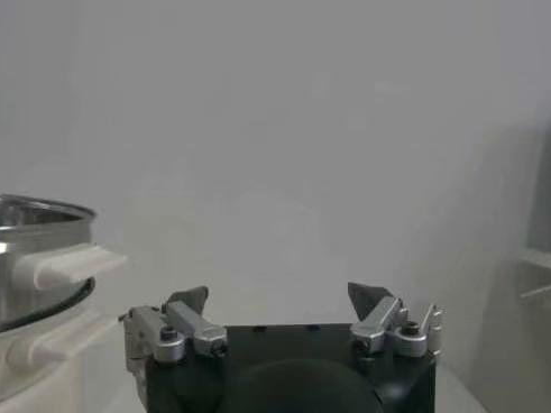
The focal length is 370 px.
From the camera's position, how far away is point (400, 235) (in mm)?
647

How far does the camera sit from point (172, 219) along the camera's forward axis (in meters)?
0.652

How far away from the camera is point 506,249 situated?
0.646 metres

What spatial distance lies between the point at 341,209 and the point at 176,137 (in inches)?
12.31

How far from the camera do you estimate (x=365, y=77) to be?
63.0 centimetres

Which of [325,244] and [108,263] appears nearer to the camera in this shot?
[108,263]

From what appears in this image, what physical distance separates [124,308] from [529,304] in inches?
28.46

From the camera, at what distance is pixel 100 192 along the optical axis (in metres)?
0.653

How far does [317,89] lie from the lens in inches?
24.87

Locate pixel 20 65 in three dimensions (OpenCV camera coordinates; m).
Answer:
(-0.448, -0.248, 0.641)

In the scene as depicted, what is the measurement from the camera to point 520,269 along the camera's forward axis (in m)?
0.648

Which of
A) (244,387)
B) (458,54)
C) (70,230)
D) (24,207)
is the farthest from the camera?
(458,54)

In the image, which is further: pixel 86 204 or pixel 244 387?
pixel 86 204

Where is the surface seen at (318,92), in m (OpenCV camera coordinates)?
(0.072, -0.193, 0.632)

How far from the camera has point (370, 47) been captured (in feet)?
2.054

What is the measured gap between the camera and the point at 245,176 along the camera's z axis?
0.644 metres

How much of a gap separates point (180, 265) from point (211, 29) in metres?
0.410

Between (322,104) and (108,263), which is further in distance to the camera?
(322,104)

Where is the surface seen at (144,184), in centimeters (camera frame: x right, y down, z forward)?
(-23.2, -3.9, 64.9)

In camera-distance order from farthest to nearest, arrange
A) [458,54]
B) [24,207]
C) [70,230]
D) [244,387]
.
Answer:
[458,54] > [24,207] > [70,230] > [244,387]

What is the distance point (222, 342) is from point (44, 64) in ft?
2.271

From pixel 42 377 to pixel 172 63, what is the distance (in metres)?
0.512

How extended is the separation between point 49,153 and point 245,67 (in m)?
0.378
